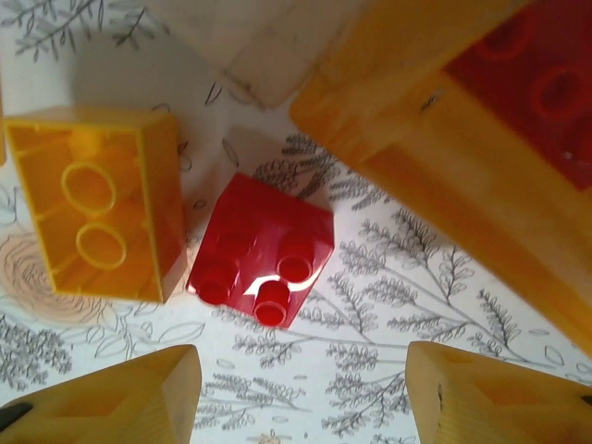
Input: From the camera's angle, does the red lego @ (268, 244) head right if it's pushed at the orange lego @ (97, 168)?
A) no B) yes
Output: A
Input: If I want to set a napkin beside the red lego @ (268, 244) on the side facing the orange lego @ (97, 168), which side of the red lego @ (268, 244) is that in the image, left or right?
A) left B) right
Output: A
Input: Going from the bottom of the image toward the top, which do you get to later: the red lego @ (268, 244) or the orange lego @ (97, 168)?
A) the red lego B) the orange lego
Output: B
